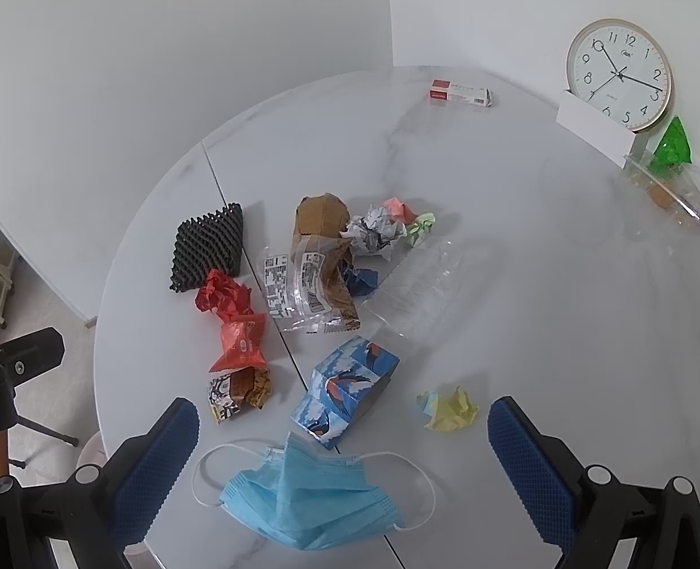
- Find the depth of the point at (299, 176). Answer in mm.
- roughly 513 mm
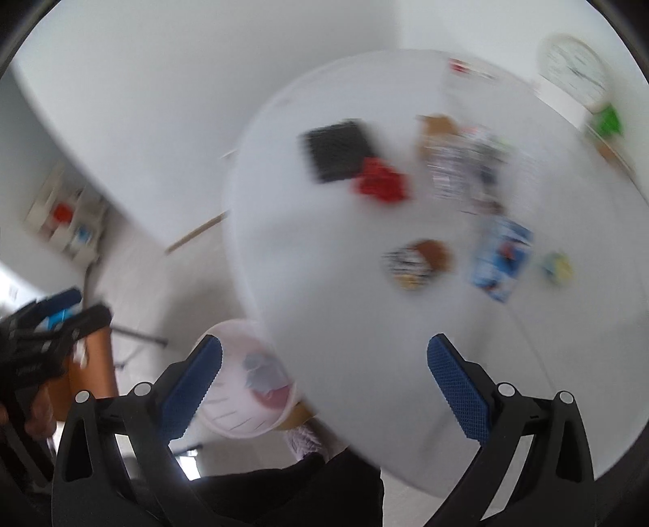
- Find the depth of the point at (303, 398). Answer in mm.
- roughly 218 mm
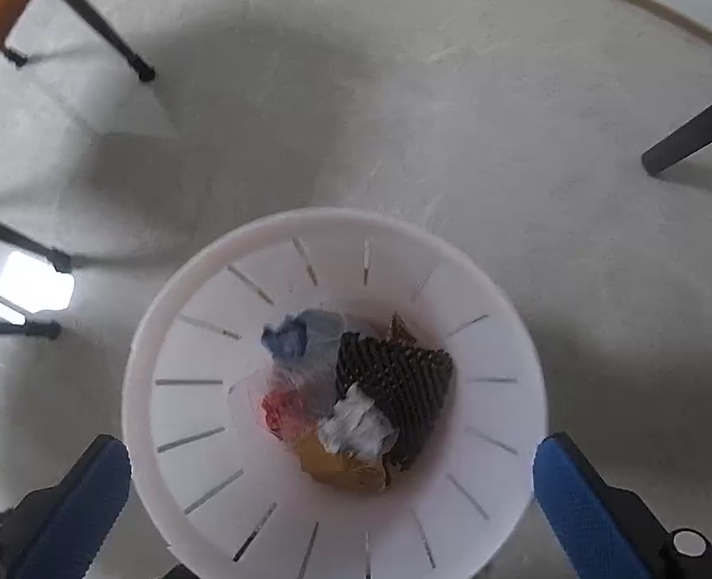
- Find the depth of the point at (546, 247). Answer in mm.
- roughly 805 mm
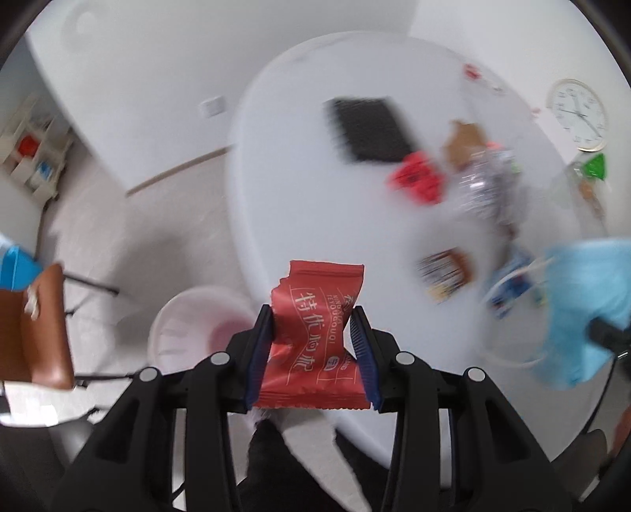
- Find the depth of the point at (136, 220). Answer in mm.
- roughly 1018 mm
